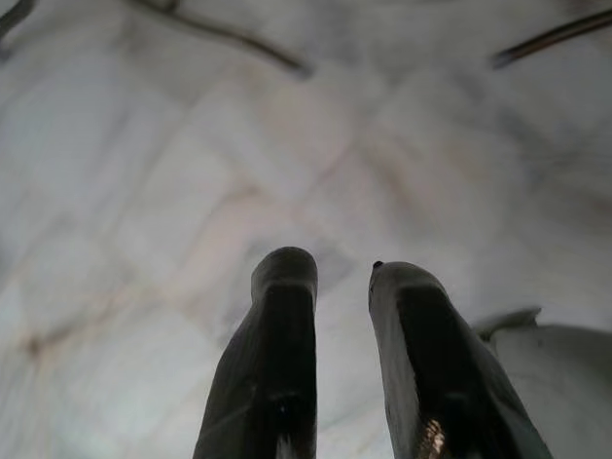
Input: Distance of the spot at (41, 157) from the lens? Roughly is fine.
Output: 76 cm
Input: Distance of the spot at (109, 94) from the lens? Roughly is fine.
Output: 75 cm
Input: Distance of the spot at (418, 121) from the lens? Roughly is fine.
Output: 69 cm
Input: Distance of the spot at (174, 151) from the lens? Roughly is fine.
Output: 72 cm
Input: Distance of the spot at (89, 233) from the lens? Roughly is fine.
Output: 72 cm
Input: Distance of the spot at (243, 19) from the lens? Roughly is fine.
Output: 74 cm
